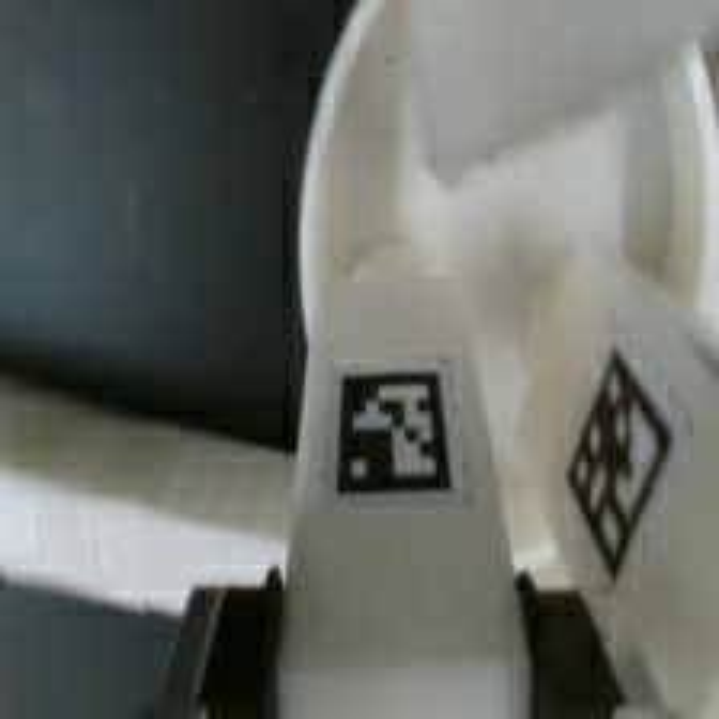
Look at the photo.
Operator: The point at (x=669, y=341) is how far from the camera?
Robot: roughly 9.3cm
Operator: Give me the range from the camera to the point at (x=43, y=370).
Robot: roughly 18.7cm
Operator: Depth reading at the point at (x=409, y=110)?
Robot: roughly 14.2cm
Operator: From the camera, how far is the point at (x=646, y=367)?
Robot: roughly 9.7cm
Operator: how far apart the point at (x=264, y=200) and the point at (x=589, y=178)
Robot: roughly 9.6cm
